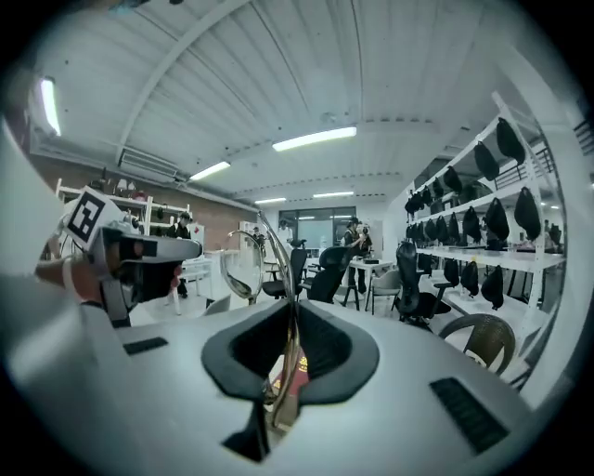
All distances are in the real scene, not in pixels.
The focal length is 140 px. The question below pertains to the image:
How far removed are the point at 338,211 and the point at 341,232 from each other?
75.0 centimetres

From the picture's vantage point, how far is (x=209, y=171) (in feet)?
7.924

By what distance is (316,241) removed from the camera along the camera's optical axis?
4897 millimetres

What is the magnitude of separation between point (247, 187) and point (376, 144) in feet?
12.554

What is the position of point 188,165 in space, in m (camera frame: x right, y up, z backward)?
(-2.550, 1.600, -2.663)

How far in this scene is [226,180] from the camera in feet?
12.270

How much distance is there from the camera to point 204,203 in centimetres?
408.1

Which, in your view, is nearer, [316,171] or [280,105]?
[280,105]

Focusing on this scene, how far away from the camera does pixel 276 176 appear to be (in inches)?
142.96

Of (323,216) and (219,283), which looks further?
(323,216)

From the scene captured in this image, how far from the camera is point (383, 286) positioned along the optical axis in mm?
1620

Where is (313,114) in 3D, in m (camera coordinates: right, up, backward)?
(0.242, 1.656, -1.628)

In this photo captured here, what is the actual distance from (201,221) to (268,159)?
2.986 meters

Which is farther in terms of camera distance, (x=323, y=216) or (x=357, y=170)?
(x=323, y=216)

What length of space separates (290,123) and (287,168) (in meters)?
1.442

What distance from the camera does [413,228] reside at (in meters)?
1.691

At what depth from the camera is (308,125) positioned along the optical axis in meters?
1.854

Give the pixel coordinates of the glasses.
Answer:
[244, 265]
